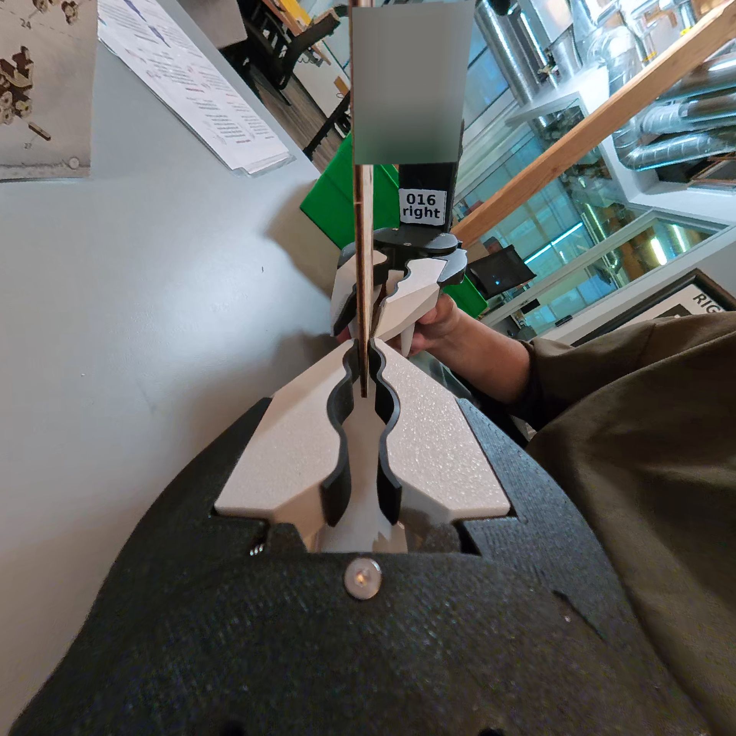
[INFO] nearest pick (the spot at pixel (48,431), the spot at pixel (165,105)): The spot at pixel (48,431)
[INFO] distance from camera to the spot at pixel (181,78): 31.1 centimeters
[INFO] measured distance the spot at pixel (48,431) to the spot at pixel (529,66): 695.0 centimeters
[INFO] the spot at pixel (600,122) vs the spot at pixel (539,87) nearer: The spot at pixel (600,122)
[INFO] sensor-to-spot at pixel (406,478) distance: 7.1 centimeters
